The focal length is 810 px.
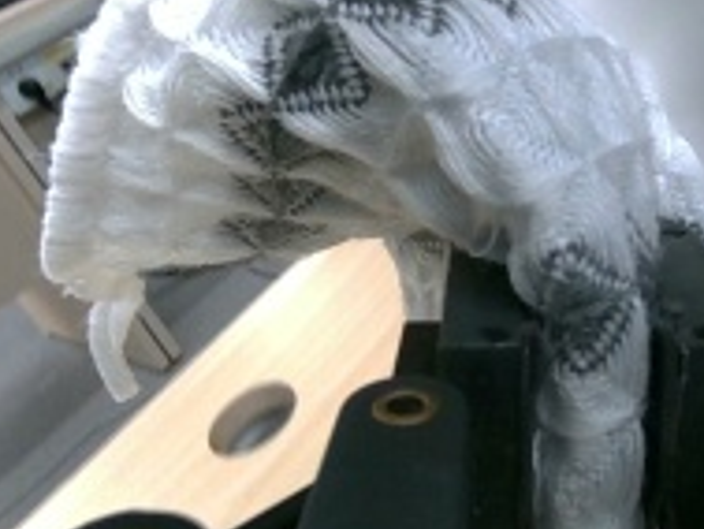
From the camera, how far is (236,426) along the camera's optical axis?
444mm

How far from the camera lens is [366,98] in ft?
0.26

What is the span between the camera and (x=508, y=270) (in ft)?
0.28

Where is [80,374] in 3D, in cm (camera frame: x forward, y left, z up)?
(194.5, 58.5, -23.9)

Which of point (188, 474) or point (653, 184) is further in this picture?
point (188, 474)

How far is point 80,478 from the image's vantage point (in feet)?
1.53

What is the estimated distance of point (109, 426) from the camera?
67.98 inches

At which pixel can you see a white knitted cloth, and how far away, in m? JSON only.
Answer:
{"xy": [355, 109], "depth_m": 0.081}

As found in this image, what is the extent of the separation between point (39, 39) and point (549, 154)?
160.9 cm

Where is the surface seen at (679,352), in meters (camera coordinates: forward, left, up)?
(0.072, -0.031, -0.008)

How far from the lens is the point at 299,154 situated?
3.48 inches

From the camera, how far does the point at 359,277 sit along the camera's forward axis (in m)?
0.51

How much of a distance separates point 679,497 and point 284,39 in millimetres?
59

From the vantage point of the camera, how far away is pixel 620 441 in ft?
0.25

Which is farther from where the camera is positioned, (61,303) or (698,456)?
(61,303)

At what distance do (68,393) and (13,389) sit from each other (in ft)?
0.64

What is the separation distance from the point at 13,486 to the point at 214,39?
1.77 m

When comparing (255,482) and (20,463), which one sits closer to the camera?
(255,482)
